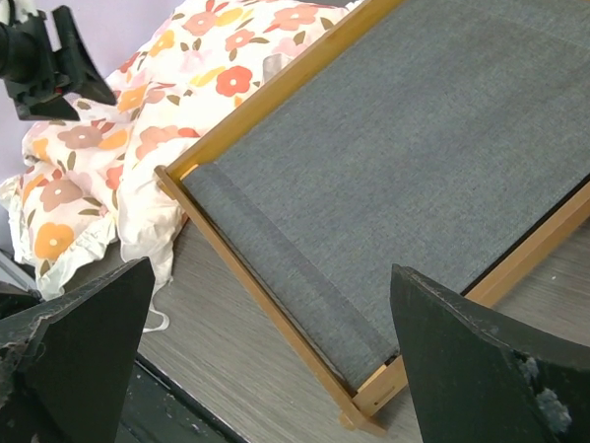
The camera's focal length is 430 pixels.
Which has the larger depth value, the spot at pixel (443, 80) or the spot at pixel (575, 129)?
Answer: The spot at pixel (443, 80)
which is nearer, the spot at pixel (375, 29) or the spot at pixel (447, 429)
Answer: The spot at pixel (447, 429)
Let me know the depth of the spot at pixel (152, 128).
Answer: 619 mm
From this vantage point, how far off is the spot at pixel (408, 440)?
Answer: 393 mm
What's the distance between the spot at pixel (447, 429) and the spot at pixel (375, 29)?
Answer: 561 mm
What's the distance from my viewpoint to the spot at pixel (370, 237)?
Answer: 425 mm
